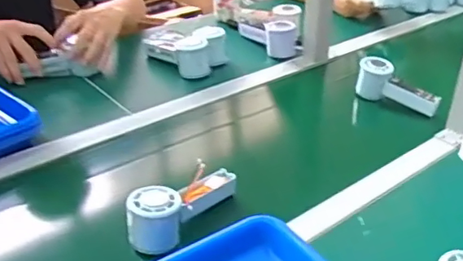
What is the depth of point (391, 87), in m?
0.916
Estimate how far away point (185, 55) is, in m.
0.966
